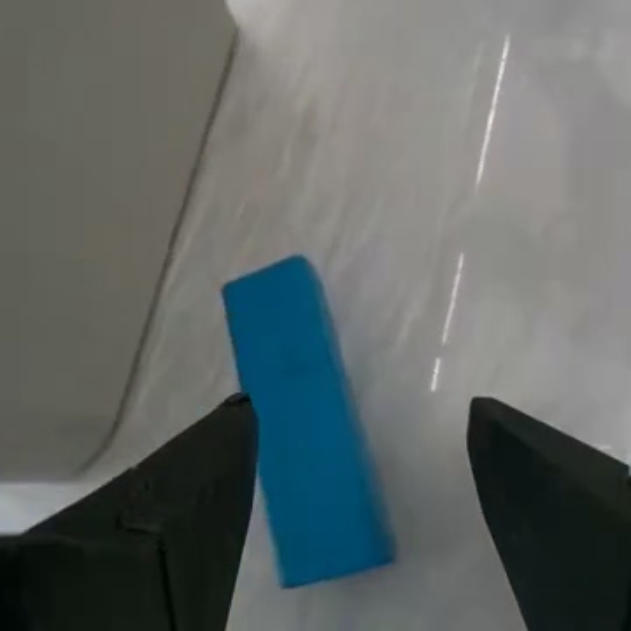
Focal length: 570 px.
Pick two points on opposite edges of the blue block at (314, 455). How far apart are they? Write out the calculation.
Actual span ≈ 8.0 cm
Endpoints: (276, 264), (339, 575)
Span in the image = √((339 − 276)² + (575 − 264)²) = 317 px
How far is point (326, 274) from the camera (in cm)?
17.2
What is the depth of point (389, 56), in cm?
19.1
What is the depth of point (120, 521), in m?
0.060
